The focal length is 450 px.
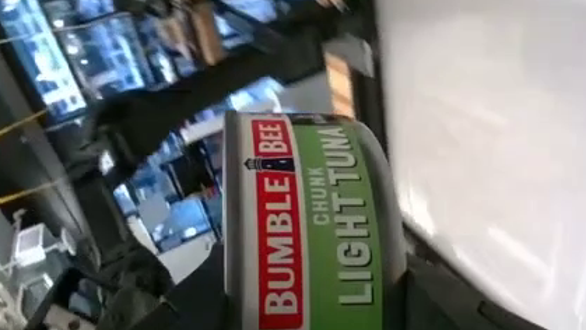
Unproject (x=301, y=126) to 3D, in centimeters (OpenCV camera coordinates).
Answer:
(0.2, -0.9, 10.7)

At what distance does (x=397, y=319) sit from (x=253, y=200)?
1.40 inches

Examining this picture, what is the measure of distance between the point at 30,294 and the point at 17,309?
0.209m

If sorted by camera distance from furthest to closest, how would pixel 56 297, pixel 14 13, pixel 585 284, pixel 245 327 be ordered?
pixel 14 13 > pixel 585 284 > pixel 56 297 > pixel 245 327

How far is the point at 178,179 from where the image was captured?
4.182 metres

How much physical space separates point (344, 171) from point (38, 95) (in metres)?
4.538

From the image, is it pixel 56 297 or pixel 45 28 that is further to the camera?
pixel 45 28

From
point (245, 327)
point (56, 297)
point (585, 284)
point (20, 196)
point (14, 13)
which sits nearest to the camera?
point (245, 327)

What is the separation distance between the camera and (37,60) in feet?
12.570

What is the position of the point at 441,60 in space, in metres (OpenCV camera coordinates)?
(0.180, -0.127, 0.572)

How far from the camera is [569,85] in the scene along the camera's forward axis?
1.390 feet

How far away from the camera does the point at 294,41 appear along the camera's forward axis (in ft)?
1.987

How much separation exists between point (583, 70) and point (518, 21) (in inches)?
3.04

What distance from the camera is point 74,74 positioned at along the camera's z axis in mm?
3933

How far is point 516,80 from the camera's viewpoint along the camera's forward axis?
476 mm

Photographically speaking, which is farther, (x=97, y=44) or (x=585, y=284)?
(x=97, y=44)

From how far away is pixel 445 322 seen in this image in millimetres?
69

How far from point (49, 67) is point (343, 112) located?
3826 mm

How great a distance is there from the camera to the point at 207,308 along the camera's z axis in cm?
6.9

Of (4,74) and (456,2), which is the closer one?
(456,2)

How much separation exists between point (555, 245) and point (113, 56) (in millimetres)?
4063

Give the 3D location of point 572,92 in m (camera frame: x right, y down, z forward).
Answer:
(0.250, -0.064, 0.424)

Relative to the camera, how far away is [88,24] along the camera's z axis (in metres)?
3.807
